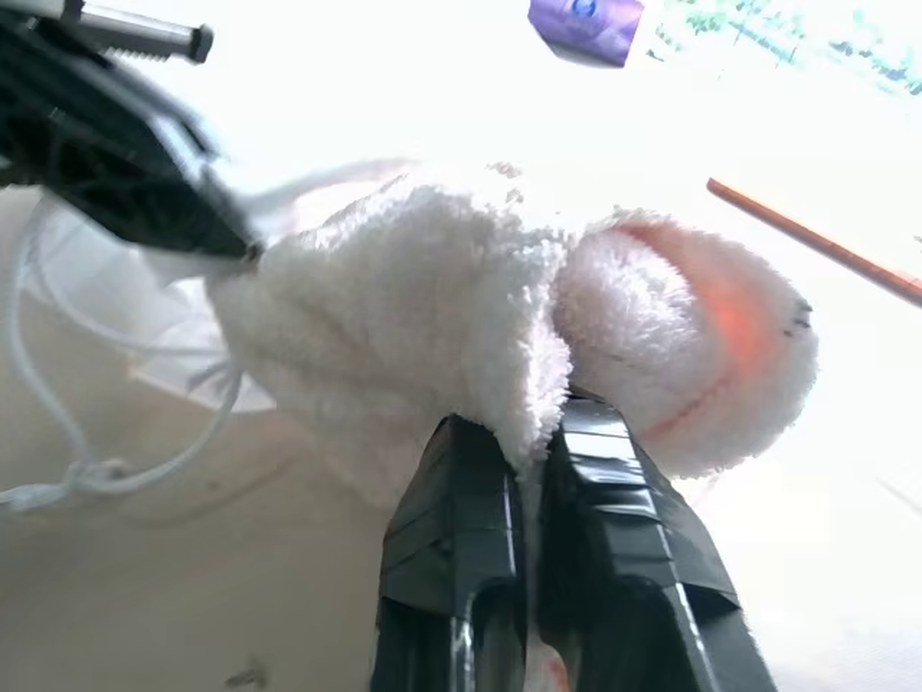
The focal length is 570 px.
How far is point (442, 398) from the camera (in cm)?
8.8
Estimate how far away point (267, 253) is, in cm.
11.0
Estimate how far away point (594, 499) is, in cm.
6.1
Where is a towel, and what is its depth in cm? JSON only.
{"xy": [471, 294], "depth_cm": 7.5}
